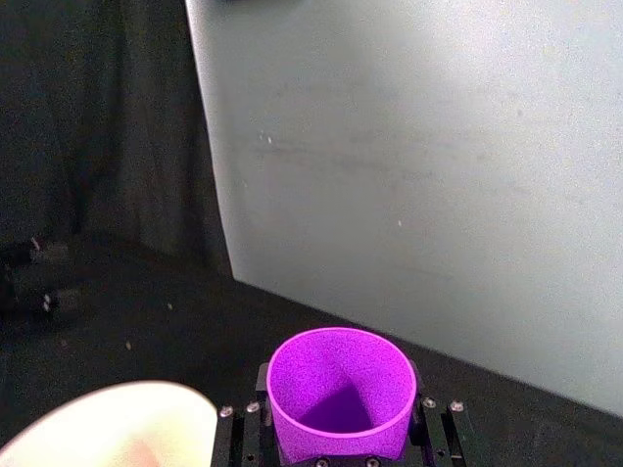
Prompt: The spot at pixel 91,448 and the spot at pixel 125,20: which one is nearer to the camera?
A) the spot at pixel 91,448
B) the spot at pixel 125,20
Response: A)

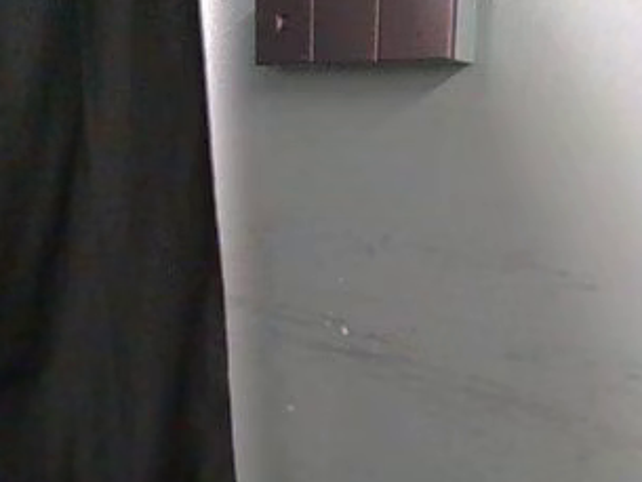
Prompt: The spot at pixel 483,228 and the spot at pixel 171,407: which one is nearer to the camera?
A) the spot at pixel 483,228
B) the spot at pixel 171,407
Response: A)

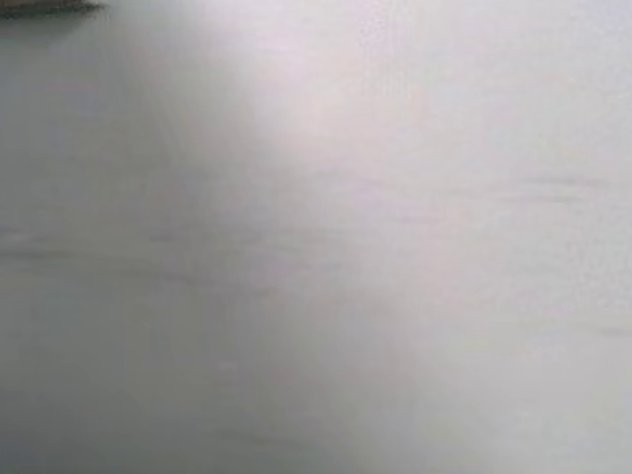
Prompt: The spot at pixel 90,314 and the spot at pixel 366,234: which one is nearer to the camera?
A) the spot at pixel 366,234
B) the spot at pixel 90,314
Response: A)

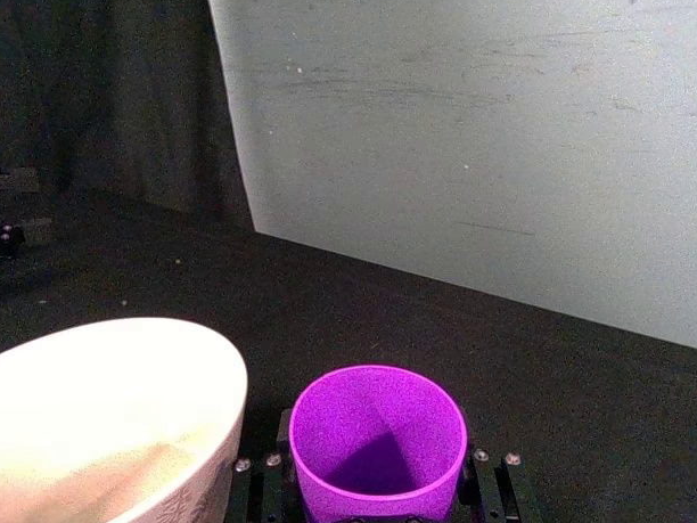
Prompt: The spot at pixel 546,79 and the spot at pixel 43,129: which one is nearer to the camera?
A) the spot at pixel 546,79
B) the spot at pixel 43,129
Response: A)

